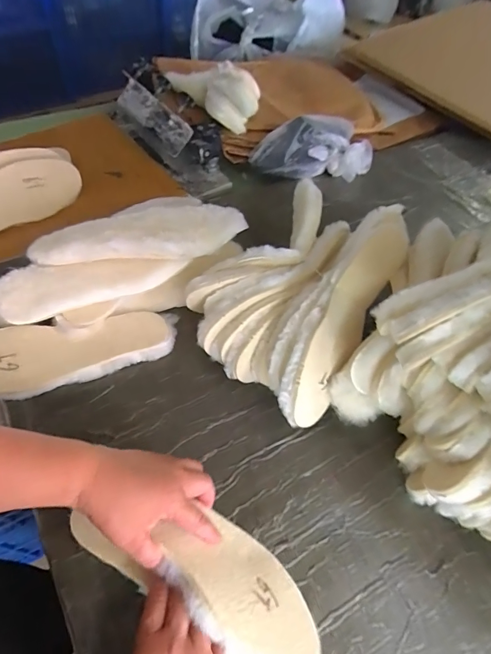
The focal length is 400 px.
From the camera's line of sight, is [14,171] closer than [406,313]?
No

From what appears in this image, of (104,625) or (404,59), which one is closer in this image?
(104,625)

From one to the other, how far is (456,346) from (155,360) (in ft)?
1.232

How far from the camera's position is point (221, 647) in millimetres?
341

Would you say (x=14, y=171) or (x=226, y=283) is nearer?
(x=226, y=283)

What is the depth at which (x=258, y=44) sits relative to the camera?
46.99 inches

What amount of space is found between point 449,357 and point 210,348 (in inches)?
11.22

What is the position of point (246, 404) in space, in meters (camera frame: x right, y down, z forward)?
(0.001, 0.106, 0.546)

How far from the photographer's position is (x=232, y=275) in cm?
54.8

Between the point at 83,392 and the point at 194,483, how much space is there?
0.217m

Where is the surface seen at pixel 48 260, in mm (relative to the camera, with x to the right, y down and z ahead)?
(-267, -90, 544)

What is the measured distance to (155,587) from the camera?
37.1cm

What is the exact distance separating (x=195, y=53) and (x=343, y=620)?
1.397 meters

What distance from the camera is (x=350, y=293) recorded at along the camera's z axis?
525 millimetres

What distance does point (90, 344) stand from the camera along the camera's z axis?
0.538m

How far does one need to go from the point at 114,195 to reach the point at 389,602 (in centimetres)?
76.6

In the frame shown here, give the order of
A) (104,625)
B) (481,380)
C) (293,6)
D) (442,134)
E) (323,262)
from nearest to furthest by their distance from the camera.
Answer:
(481,380)
(104,625)
(323,262)
(442,134)
(293,6)

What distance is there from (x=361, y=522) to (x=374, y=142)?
79.3 cm

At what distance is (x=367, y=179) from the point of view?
0.806 m

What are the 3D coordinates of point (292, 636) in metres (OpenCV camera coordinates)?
(0.043, 0.285, 0.369)

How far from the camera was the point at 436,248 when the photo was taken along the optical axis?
52.5 centimetres

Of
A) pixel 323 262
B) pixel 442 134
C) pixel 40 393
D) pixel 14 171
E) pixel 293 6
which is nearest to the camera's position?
pixel 40 393

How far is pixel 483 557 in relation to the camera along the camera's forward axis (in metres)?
0.470
